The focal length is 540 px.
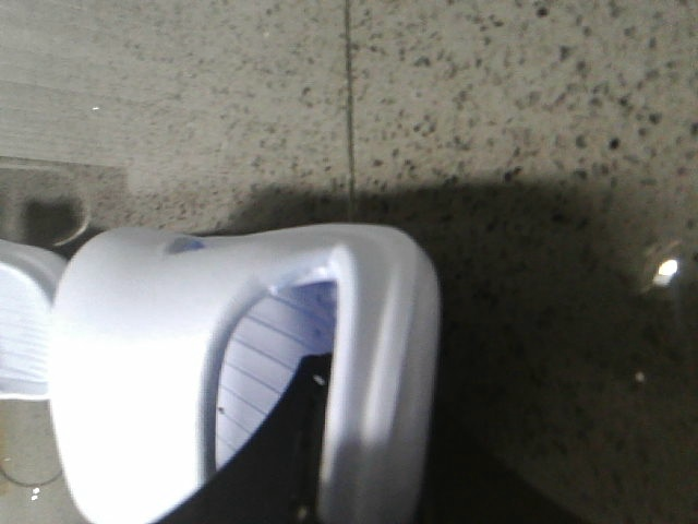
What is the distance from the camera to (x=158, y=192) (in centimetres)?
24.8

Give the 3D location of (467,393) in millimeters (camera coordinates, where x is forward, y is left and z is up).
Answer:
(130, -29, -35)

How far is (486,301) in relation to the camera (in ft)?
0.41

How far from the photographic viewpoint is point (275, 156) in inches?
7.21

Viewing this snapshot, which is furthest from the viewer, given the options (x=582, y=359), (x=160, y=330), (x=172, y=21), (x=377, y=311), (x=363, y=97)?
(x=172, y=21)

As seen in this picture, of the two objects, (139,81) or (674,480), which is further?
(139,81)

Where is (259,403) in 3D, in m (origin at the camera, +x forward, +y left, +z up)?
(0.150, 0.024, -0.043)

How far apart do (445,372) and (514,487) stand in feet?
0.22

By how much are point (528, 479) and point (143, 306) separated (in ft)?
0.33

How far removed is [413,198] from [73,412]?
11.4 cm

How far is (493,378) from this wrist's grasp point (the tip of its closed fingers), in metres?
0.03

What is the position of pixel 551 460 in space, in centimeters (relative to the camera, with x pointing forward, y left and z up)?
(11.5, -4.4, -4.5)

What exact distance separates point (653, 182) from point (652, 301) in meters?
0.02

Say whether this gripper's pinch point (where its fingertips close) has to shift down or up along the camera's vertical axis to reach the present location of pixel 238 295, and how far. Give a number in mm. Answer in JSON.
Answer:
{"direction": "up", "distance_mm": 22}

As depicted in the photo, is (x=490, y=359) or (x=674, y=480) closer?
(x=674, y=480)

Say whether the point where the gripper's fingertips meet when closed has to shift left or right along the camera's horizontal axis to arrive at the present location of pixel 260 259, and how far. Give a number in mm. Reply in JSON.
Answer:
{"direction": "left", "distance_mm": 21}

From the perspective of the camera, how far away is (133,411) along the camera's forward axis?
0.14 m

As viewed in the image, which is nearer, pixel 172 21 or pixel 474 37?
pixel 474 37

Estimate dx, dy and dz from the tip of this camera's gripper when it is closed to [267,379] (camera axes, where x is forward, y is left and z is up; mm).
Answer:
(30, 24, -3)

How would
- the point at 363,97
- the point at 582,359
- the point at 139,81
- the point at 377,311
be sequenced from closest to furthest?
1. the point at 377,311
2. the point at 582,359
3. the point at 363,97
4. the point at 139,81

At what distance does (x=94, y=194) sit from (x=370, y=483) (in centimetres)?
28.2

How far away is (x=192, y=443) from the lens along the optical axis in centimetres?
12.3

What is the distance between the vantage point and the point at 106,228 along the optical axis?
295 millimetres

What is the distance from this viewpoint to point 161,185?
245mm

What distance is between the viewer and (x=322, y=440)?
0.270 feet

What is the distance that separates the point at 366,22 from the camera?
15.0cm

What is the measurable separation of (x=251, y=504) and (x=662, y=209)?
0.281 ft
